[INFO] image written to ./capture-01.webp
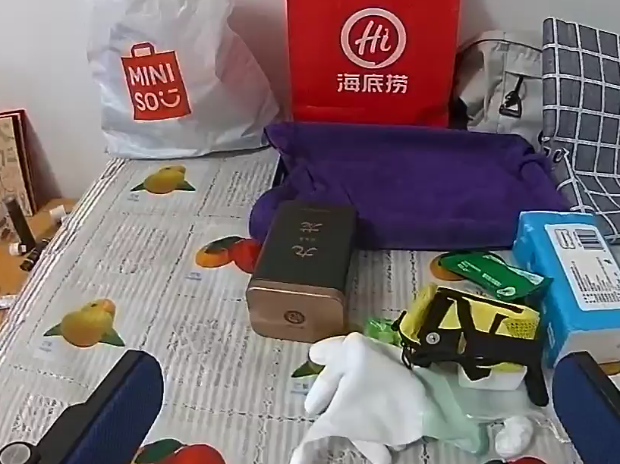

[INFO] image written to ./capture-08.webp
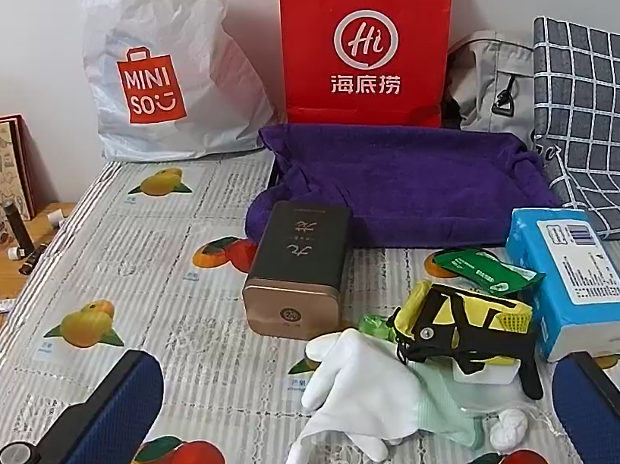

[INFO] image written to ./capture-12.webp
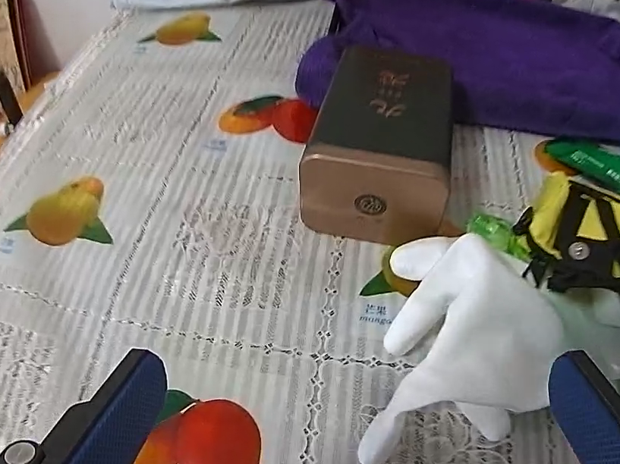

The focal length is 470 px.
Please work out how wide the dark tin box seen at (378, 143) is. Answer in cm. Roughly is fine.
The dark tin box seen at (378, 143) has a width of 8 cm.
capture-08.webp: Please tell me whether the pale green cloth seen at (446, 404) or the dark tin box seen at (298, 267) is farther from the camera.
When the pale green cloth seen at (446, 404) and the dark tin box seen at (298, 267) are compared by camera distance, the farther is the dark tin box.
